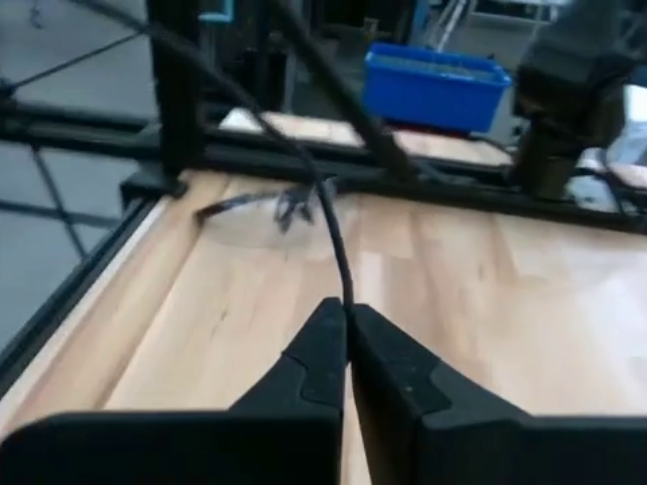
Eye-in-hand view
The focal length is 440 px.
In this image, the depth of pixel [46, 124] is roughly 0.456 meters.
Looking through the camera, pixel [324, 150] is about 0.465 meters away.
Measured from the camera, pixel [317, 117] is 2.509 meters away.
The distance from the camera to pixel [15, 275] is 1.305 meters.
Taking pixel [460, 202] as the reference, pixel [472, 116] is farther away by 1.316 meters.
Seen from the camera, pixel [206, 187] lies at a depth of 0.412 meters.
